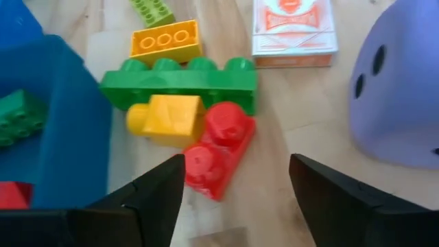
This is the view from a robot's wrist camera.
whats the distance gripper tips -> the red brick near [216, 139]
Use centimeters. Approx. 3.8 cm
